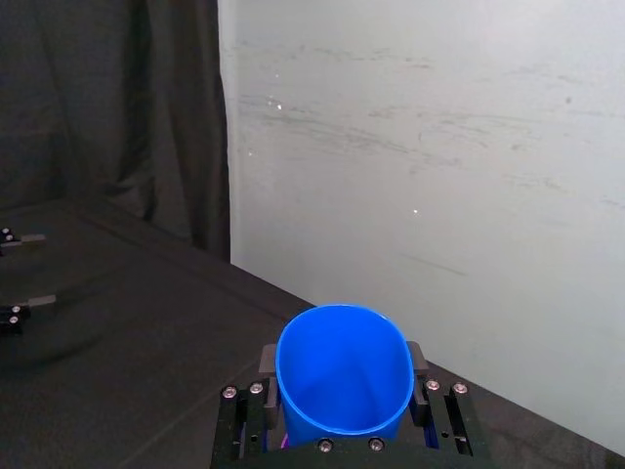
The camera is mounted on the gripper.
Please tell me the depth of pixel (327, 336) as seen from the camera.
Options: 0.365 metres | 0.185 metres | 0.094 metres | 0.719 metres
0.185 metres
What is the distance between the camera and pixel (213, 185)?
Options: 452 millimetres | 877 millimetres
877 millimetres
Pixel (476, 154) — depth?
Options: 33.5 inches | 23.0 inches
23.0 inches
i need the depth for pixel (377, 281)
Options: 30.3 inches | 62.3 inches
30.3 inches
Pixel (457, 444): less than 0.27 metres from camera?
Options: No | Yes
Yes
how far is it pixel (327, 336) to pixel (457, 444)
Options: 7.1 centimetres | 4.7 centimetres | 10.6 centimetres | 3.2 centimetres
7.1 centimetres
